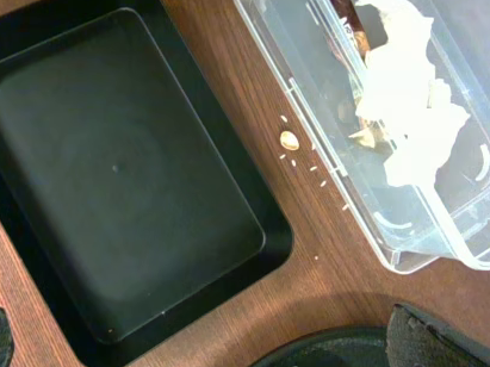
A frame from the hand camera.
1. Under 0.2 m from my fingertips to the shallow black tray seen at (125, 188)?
no
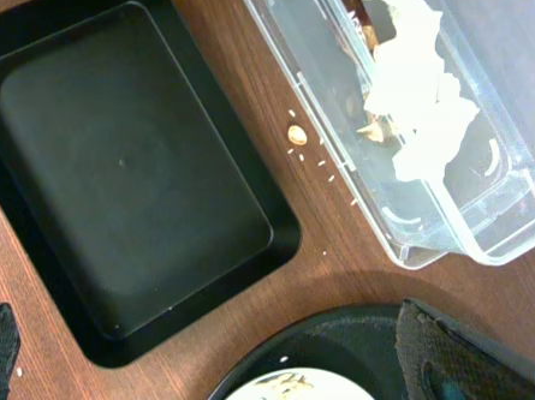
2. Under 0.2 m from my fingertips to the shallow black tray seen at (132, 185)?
no
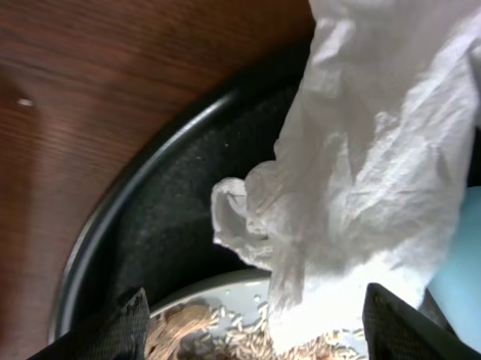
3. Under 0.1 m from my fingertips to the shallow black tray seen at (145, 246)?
yes
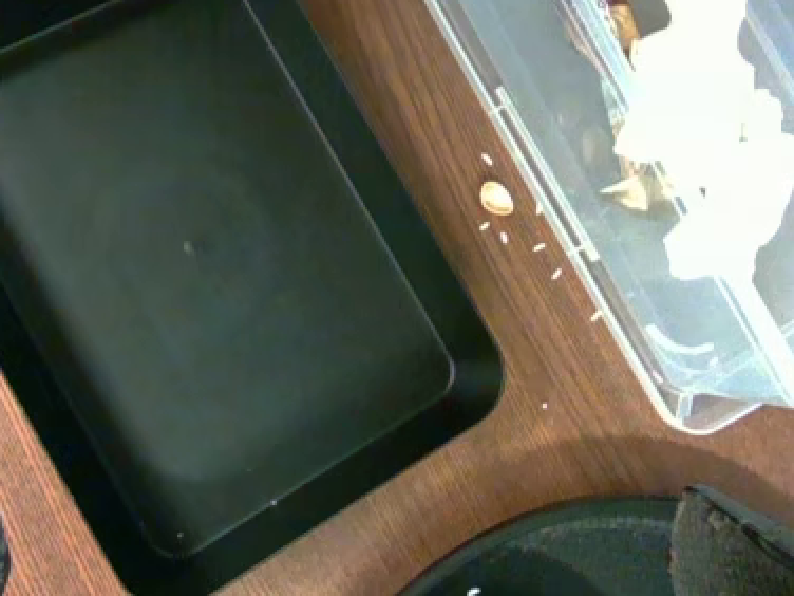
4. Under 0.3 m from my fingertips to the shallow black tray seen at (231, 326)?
yes
